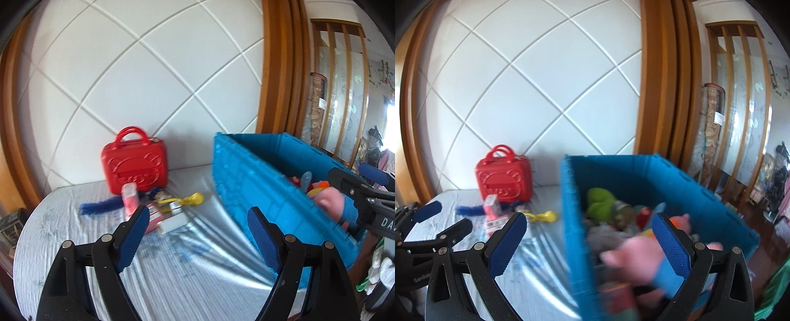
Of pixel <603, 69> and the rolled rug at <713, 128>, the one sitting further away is the rolled rug at <713, 128>.
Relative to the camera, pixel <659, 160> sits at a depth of 58.1 centimeters.
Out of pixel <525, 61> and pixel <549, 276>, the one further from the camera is pixel <525, 61>.
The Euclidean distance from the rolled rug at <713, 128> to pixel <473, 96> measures 162.9 centimeters.
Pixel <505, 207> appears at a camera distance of 65.2 centimeters.
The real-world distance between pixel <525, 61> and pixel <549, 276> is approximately 93.7 centimeters.
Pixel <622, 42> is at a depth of 66.7 centimeters.
